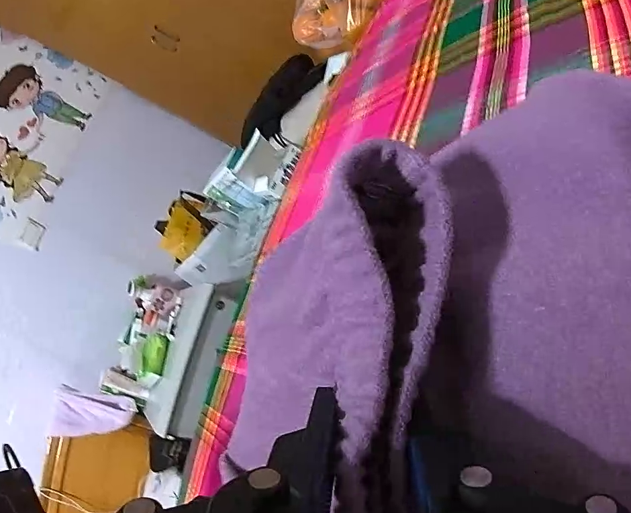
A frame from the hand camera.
(1) How far does the camera sit from the spot at (233,337)?
A. 44.5 inches
B. 13.1 inches
C. 24.1 inches
Solution: B. 13.1 inches
(2) What's the spatial distance between the spot at (82,268) and the spot at (502,389)?
A. 57.9 inches
B. 101.3 inches
C. 33.1 inches
D. 18.9 inches
Solution: A. 57.9 inches
(3) Tell me the distance from the camera to the spot at (82,268).
A. 20.7 inches
B. 13.3 inches
C. 50.3 inches
D. 32.3 inches
Solution: C. 50.3 inches
(4) What depth does the camera see the spot at (594,37) at?
A. 7.7 inches
B. 16.2 inches
C. 5.3 inches
D. 11.1 inches
Solution: C. 5.3 inches
(5) In terms of depth, which comes first from the camera: the spot at (564,410) or the spot at (197,60)?
A. the spot at (197,60)
B. the spot at (564,410)
Solution: B. the spot at (564,410)
(6) Check which of the spot at (502,389) and the spot at (584,458) is farther from the camera.
A. the spot at (502,389)
B. the spot at (584,458)
Solution: A. the spot at (502,389)
(7) If I drew a straight line from the spot at (233,337) to the spot at (594,37), how long would it be?
A. 12.7 inches
B. 7.8 inches
Solution: A. 12.7 inches
